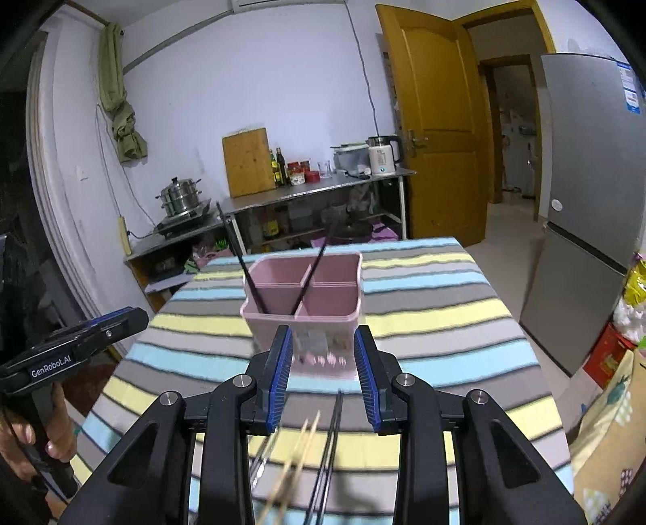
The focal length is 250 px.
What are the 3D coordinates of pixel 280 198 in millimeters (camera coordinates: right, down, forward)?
(-213, -382, 1268)

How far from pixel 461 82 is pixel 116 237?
2.54 metres

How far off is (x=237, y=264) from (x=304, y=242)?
3.596 ft

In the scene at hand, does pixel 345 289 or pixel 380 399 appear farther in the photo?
pixel 345 289

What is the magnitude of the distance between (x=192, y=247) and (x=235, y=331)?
113.9 cm

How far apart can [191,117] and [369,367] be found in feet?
6.15

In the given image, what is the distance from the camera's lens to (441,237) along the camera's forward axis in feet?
5.79

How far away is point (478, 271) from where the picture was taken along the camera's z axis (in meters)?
0.44

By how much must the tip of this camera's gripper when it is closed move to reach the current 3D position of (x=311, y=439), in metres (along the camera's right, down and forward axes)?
(-0.012, 0.158, 0.110)

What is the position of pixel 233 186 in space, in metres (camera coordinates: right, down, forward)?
(-0.597, -0.578, 1.564)

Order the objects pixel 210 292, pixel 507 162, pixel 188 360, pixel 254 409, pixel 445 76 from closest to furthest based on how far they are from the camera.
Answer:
pixel 254 409, pixel 188 360, pixel 210 292, pixel 445 76, pixel 507 162

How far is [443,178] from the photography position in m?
1.53

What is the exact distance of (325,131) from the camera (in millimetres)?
1554

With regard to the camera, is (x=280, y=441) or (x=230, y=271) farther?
(x=230, y=271)

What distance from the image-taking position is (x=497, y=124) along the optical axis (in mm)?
2193

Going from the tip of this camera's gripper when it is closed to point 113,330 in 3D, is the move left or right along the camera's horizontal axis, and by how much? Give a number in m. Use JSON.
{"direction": "left", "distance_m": 0.150}

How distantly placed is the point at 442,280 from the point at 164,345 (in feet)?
1.84

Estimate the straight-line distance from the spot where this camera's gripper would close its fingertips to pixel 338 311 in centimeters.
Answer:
17.6

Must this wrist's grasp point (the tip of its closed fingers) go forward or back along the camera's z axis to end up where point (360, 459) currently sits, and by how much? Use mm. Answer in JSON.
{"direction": "forward", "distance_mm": 78}

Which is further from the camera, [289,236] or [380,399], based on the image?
[289,236]

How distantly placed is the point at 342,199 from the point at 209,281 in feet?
4.33

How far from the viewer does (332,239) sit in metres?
1.53

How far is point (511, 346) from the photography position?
264mm

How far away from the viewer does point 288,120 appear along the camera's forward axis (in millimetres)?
1475

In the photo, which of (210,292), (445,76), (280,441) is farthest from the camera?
(445,76)

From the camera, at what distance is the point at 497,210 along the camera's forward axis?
2469 millimetres

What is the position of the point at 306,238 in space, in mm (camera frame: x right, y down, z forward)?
(-103, -234, 1755)
